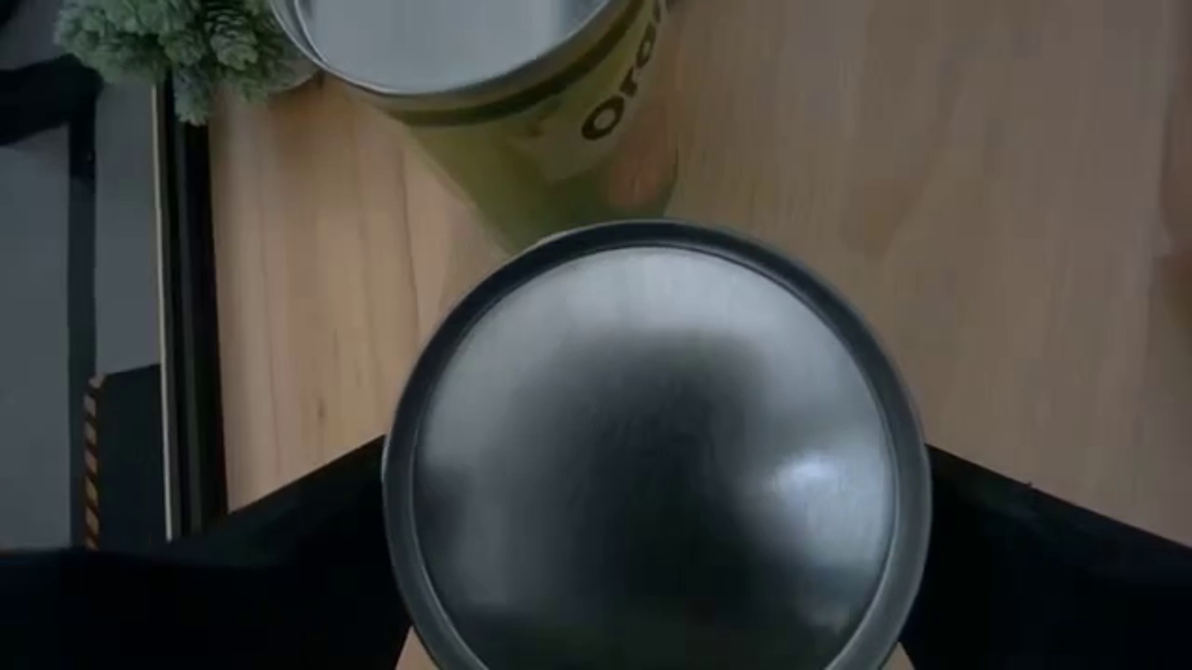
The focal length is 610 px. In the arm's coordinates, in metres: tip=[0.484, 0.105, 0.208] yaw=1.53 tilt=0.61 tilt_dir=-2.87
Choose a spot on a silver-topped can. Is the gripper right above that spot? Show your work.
Silver-topped can: pixel (652, 468)
Spot straight below the gripper: (655, 445)
Offset right in the image ≈ 0.003 m
Offset up in the image ≈ -0.004 m
Image right, in the arm's axes = (cos(yaw), sin(yaw)) = (cos(1.53), sin(1.53)) = (0.041, 0.999)
Image up, in the arm's axes = (-sin(yaw), cos(yaw)) = (-0.999, 0.041)
Move = offset right × image right + offset up × image up = 0.003 × (0.041, 0.999) + (-0.004) × (-0.999, 0.041) = (0.004, 0.003) m
Goal = tip + move = (0.484, 0.105) + (0.004, 0.003) = (0.488, 0.108) m
Distance to move = √(0.004² + 0.003²) = 0.005 m
Lined up (within 0.02 m)? 0.005 < 0.02, so yes
